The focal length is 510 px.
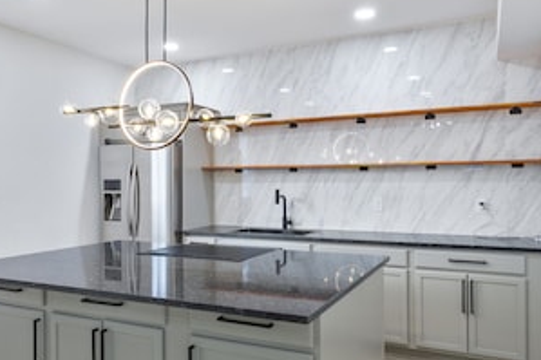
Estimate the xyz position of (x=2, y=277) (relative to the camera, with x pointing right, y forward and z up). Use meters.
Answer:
(-1.29, 2.32, -0.47)

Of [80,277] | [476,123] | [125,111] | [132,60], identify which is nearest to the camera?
[80,277]

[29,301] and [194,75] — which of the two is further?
[194,75]

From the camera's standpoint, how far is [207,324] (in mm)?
2140

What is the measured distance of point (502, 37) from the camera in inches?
147

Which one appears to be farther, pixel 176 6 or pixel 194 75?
pixel 194 75

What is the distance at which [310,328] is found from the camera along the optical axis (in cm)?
197

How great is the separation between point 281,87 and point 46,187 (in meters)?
2.46

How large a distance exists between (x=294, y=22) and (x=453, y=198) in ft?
6.54

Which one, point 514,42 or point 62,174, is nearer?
point 514,42

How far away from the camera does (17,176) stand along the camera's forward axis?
4.26 m

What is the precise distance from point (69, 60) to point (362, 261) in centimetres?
352

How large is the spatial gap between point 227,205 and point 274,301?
353 centimetres

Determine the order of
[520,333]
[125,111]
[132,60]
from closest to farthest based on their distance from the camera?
[125,111], [520,333], [132,60]

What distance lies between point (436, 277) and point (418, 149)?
121 centimetres

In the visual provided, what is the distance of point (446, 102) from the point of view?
4.54 meters

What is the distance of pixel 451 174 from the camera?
4572mm

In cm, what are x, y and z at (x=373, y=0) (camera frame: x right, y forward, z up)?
(73, 390, 131)

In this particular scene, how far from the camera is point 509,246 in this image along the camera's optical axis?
12.5ft

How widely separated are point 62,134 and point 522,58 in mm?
3990

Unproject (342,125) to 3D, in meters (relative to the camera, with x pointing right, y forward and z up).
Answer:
(0.65, 4.95, 0.51)

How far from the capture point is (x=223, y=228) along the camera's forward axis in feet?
17.0

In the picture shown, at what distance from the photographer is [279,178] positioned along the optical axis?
5.21 m
